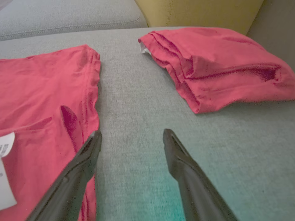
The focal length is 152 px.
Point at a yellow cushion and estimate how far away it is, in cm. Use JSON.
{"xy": [197, 12], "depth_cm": 39.7}
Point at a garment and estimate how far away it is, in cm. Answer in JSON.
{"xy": [9, 92], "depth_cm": 16.7}
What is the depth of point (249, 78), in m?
0.15
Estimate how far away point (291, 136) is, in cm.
14.2
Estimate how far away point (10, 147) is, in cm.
11.3
